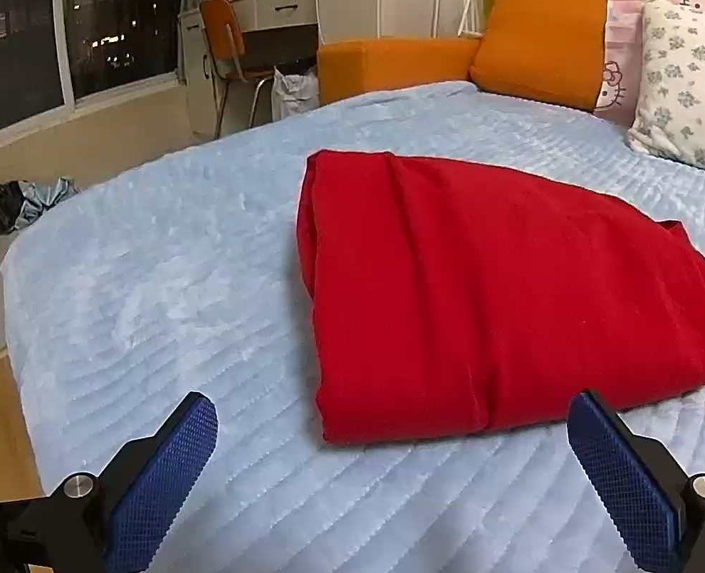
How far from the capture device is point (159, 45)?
2.083 m

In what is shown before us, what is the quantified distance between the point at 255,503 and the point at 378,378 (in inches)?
3.50

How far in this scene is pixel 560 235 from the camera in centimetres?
24.3

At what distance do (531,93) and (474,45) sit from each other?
22.8 cm

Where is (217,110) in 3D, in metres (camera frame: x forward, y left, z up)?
(2.115, 0.738, 0.926)

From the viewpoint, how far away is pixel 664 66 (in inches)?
23.37

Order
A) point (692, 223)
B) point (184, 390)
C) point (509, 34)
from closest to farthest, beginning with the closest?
point (184, 390), point (692, 223), point (509, 34)

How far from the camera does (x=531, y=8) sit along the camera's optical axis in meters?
0.892

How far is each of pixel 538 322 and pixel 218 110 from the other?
7.474 feet

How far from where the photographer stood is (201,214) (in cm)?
44.9

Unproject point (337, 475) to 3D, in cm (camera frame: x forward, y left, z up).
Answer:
(20.6, 0.9, -9.6)

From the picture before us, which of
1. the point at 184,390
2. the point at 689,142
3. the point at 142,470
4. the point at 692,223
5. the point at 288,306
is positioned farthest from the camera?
the point at 689,142

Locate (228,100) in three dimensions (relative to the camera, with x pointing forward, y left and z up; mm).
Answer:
(2068, 669, 964)

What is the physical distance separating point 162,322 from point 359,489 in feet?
0.643

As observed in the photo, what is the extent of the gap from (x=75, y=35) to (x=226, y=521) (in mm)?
2534

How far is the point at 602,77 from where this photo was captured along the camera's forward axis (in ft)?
2.605

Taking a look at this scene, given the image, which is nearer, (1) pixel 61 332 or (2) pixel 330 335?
(2) pixel 330 335

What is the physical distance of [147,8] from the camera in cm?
191.3

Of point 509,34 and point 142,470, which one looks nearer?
point 142,470

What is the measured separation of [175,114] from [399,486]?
2510 mm

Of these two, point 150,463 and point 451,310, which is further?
point 451,310

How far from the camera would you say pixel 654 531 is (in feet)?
0.189

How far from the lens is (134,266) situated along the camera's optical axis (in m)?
0.372
